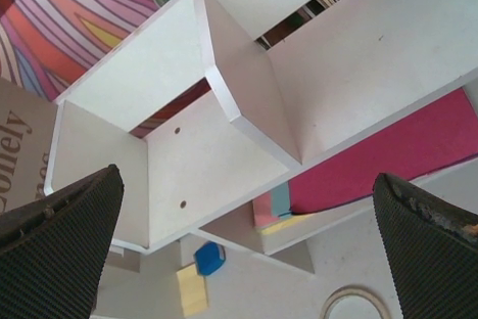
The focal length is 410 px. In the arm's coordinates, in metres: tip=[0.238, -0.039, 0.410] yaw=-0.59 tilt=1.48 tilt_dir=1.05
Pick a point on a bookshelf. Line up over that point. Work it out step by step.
Bookshelf: at (448, 19)
Going straight down, the gripper lands at: (397, 270)
Offset right in the image ≈ 0.075 m
Offset up in the image ≈ 0.177 m
Image right, in the arm's axes = (cos(yaw), sin(yaw)) = (cos(-0.59), sin(-0.59)) = (0.831, -0.556)
Image up, in the arm's axes = (-sin(yaw), cos(yaw)) = (0.556, 0.831)
Move = offset right * image right + offset up * image up = 0.075 * (0.831, -0.556) + 0.177 * (0.556, 0.831) = (0.161, 0.105) m
Goal = tip + move = (0.238, -0.039) + (0.161, 0.105) = (0.399, 0.066) m
Length of the move = sqrt(0.161^2 + 0.105^2) = 0.192 m
Lined up before the move (within 0.02 m)? 0.192 >= 0.02, so no
